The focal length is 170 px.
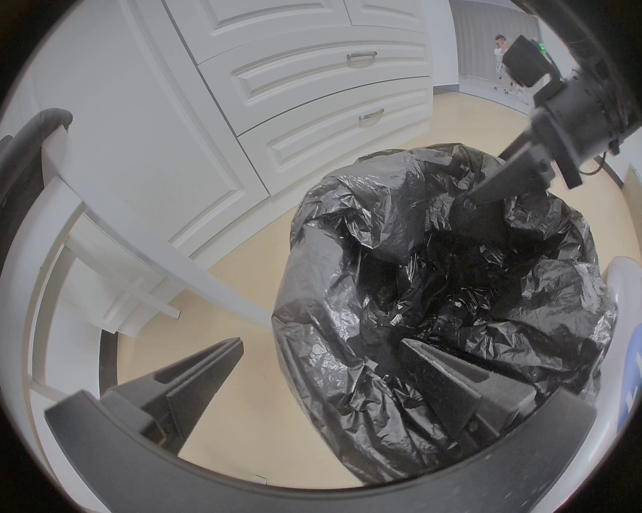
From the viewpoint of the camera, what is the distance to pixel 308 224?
0.109 m

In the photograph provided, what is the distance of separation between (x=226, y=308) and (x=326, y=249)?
0.199 metres

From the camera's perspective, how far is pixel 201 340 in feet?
1.200

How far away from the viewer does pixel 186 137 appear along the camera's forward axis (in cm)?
25.6

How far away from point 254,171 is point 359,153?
0.353m

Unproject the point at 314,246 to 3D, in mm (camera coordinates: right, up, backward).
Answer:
(-3, 6, -99)

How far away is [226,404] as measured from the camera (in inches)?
10.32

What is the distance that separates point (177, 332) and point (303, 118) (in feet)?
2.277

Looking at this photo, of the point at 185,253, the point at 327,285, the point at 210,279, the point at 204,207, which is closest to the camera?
the point at 327,285

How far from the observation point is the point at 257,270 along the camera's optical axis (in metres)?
0.440

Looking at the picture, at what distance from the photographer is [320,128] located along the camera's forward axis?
1.323 ft

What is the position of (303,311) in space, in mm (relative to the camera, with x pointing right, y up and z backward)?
(-8, -27, -83)

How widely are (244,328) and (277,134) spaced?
0.463 meters

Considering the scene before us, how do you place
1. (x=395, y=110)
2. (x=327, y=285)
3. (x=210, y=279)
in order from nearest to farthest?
(x=327, y=285), (x=210, y=279), (x=395, y=110)

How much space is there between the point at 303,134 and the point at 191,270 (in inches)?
16.48

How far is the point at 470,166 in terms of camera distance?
11.3cm

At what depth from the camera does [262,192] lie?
1.447 ft

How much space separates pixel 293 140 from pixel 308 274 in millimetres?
438

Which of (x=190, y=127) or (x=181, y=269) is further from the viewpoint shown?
(x=190, y=127)

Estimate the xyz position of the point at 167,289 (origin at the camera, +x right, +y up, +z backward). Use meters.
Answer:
(-0.496, -0.104, -0.443)

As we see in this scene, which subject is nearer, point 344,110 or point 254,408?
point 254,408

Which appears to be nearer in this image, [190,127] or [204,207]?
[190,127]

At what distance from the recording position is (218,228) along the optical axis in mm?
431
